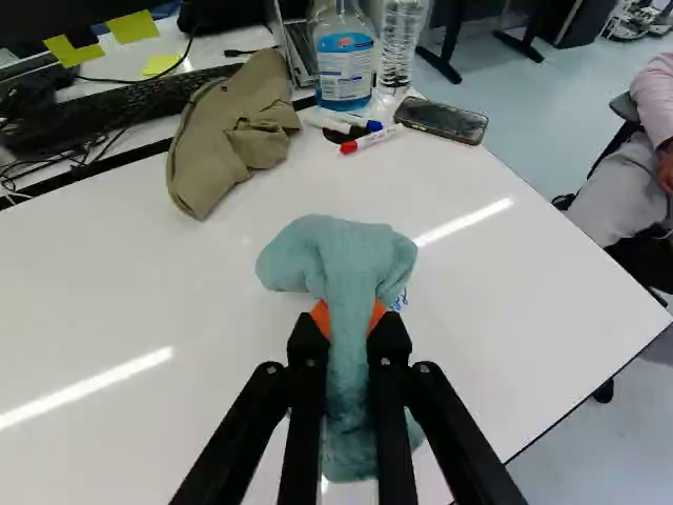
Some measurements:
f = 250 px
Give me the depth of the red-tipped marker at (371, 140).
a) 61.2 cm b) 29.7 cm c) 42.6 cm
c

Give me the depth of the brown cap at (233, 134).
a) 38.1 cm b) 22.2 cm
a

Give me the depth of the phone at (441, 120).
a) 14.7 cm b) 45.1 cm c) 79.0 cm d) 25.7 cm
b

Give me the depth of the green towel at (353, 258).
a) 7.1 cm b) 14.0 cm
b

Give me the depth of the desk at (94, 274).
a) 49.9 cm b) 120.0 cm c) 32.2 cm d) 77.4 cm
c

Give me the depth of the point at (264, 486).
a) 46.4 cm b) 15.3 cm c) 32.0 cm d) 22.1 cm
d

